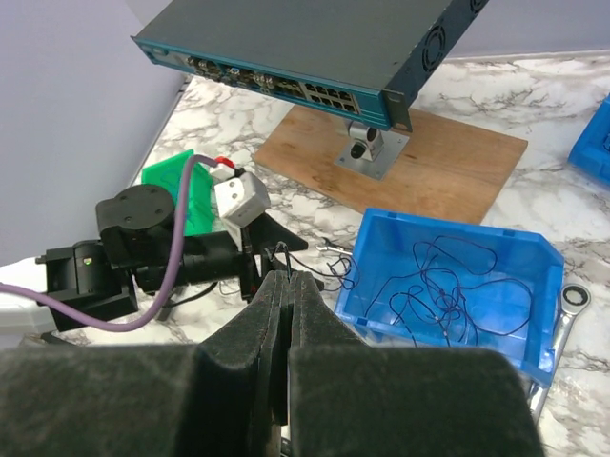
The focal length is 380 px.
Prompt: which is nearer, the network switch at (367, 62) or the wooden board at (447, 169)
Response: The network switch.

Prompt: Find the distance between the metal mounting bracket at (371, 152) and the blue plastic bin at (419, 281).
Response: Best guess: 0.231 m.

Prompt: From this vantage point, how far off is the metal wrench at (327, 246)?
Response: 0.624 m, roughly.

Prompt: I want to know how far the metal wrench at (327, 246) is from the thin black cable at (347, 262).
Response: I'd say 0.046 m.

